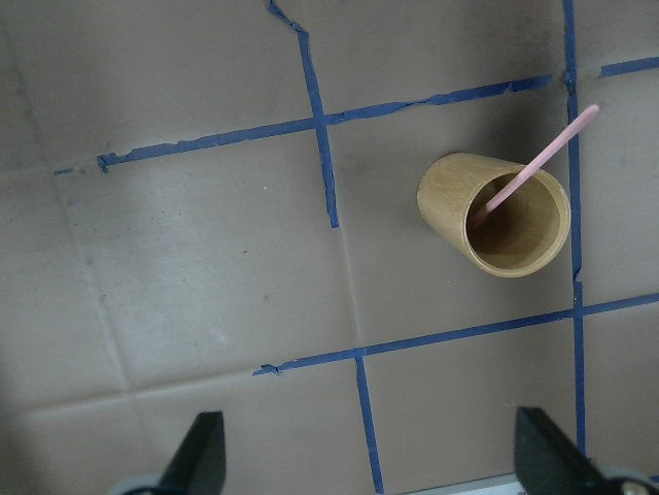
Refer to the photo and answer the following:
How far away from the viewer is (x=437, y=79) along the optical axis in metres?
0.431

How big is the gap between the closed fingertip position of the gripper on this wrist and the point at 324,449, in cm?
40.8

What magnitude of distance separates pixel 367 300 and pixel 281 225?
0.381 ft

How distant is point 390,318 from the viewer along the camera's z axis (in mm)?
492

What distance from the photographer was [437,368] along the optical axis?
511mm

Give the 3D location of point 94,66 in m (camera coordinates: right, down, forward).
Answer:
(-0.211, -0.155, 0.414)

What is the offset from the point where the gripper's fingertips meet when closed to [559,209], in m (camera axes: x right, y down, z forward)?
(0.151, -0.085, 0.184)

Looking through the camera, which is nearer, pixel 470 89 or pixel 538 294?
pixel 470 89

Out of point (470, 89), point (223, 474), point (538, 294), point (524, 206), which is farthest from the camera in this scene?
point (538, 294)

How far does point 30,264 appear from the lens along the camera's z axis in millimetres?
457

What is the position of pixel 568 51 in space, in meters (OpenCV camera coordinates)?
(0.212, -0.175, 0.431)

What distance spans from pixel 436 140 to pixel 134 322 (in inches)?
13.61

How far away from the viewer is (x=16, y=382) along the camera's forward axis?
0.489 meters

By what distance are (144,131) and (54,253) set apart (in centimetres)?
14.9

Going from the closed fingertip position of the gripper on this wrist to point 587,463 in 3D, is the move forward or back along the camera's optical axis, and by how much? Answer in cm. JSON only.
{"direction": "back", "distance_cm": 4.7}

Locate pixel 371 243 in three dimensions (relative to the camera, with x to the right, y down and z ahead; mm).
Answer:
(35, 0, 469)

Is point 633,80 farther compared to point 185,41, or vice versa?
point 633,80

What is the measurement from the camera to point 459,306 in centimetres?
49.2

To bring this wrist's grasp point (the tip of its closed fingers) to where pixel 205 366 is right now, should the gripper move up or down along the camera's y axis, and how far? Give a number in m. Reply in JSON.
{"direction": "down", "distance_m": 0.067}

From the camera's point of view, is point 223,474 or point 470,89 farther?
point 470,89

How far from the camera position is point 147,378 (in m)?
0.496

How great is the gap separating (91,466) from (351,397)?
29.7 cm

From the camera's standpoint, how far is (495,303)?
0.494 metres

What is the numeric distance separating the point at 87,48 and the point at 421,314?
396mm

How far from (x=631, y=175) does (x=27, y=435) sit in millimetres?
679

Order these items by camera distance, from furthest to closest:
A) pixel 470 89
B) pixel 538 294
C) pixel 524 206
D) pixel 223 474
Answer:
pixel 538 294, pixel 470 89, pixel 524 206, pixel 223 474

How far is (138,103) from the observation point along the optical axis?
1.389 feet
